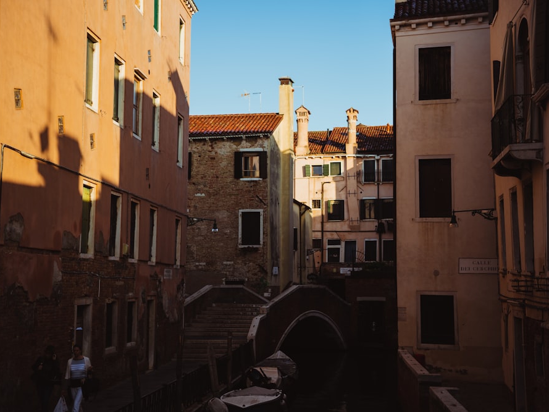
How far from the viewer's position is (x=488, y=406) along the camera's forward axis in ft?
42.8

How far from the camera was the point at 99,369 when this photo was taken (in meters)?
13.5

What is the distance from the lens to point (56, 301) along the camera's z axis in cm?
1164

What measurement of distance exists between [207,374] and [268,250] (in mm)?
12028

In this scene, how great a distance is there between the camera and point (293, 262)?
3230 centimetres

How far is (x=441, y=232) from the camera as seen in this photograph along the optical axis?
53.4 feet

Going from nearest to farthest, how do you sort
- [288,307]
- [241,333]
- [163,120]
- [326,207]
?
[163,120]
[241,333]
[288,307]
[326,207]

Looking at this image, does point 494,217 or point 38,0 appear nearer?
point 38,0

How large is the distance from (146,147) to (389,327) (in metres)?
18.6

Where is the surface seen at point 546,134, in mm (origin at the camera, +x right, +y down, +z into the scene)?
(3681, -962, 9782)

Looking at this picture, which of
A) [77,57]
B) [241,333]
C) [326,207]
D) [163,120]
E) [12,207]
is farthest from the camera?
[326,207]

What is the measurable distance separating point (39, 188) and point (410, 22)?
971 centimetres

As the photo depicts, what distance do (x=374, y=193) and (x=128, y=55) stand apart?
2593 cm

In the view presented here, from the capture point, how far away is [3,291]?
990 centimetres

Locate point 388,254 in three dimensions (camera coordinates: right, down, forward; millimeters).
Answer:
(6170, 2636, 38859)

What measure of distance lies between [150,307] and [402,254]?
19.9ft

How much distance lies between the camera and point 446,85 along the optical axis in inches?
655

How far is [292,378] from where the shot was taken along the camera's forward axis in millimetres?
19777

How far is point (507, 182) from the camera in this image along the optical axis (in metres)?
13.2

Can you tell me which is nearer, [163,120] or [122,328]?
[122,328]

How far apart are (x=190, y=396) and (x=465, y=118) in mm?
8602

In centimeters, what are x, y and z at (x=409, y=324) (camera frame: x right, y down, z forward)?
(305, 268, 1626)

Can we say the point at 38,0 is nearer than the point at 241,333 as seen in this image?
Yes
